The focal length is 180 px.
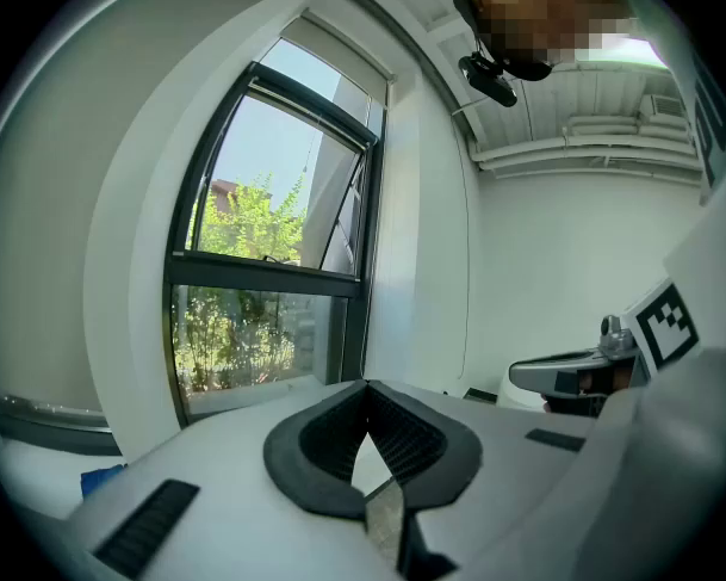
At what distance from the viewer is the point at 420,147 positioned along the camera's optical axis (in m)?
0.701

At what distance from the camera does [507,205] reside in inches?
62.05

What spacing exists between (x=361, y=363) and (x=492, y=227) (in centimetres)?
198.0

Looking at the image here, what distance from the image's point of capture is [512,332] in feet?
5.044

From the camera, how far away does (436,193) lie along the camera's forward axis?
0.822m

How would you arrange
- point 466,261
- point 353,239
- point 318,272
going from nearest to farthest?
point 318,272 < point 353,239 < point 466,261

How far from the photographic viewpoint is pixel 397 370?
2.361 ft

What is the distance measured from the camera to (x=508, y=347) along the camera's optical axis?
5.076 feet

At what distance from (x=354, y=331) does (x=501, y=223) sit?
1.963 m

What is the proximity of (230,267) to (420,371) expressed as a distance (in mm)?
874

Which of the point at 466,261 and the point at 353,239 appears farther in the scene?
the point at 466,261

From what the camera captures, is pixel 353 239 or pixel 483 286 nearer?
pixel 353 239

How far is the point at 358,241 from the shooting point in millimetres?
840

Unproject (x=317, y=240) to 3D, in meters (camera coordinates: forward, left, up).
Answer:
(0.983, 0.255, 0.282)

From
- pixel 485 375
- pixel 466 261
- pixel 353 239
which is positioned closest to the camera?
pixel 353 239

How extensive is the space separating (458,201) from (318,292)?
1085 millimetres

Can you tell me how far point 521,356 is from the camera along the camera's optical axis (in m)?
1.448

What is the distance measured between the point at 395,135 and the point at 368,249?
672 millimetres

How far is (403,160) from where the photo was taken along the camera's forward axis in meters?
0.759

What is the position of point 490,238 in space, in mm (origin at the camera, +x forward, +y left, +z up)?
(1708, -1404, 586)

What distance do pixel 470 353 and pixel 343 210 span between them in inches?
65.20

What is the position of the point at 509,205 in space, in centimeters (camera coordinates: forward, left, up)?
(156.1, -161.4, 94.6)

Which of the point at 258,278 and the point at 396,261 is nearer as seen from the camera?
the point at 258,278
